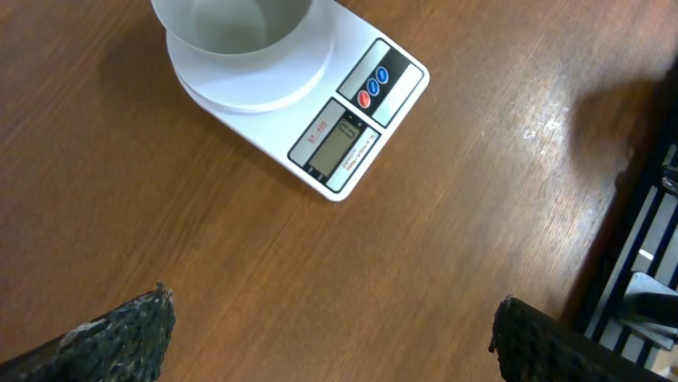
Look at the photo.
**how far do the fingers have to go forward to get to the blue TARE button at (382, 73)
Report lengths in centimeters.**
25.6

**Which way should the end effector shift to line up with the blue TARE button at (382, 73), left or right?**
right

**How much do the fingers need to go left or right to get in line with the scale at (316, 100)? Report lengths in centimeters. Positive means right.**
-2.0

**Tell me the along-axis distance from the gripper's tips to the scale at (316, 100). Report lengths in centimeters.**
23.4

